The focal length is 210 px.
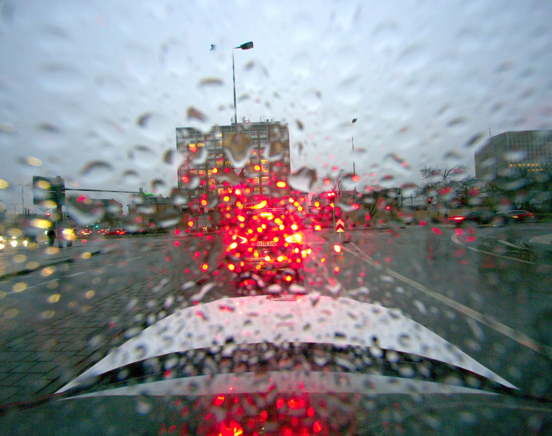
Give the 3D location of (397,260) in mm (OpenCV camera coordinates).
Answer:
(4045, 1469, 7083)

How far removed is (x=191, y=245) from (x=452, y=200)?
49.1 metres

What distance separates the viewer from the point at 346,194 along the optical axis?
487 inches

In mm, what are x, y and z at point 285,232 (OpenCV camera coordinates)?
(145, 362, 4942)

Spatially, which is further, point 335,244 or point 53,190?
point 53,190

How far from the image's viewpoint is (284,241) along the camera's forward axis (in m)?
4.87

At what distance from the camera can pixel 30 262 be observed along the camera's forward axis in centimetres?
974

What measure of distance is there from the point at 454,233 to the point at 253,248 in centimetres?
1475

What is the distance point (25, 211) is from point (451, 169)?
339ft

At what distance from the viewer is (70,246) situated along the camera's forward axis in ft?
57.2

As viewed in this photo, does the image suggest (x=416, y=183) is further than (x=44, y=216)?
No

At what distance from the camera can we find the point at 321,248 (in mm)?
12501

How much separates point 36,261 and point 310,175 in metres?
16.1

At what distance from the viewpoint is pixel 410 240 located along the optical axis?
11580 mm

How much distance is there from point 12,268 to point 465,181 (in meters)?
59.9

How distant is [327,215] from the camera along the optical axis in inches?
497

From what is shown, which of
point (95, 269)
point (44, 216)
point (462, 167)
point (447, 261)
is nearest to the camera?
point (447, 261)

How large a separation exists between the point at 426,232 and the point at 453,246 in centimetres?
616

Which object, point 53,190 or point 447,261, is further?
point 53,190

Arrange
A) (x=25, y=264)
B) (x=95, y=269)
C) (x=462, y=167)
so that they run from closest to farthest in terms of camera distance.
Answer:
(x=95, y=269) → (x=25, y=264) → (x=462, y=167)

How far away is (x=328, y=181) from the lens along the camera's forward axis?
15.6 meters

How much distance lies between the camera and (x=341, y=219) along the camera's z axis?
12429mm

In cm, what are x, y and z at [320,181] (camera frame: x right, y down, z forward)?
(306, -264, 1568)
